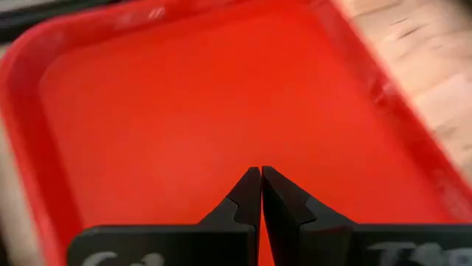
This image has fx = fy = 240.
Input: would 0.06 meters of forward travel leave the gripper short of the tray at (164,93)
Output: yes
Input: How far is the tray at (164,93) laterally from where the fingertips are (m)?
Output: left by 0.083 meters
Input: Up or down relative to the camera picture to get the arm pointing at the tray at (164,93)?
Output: up
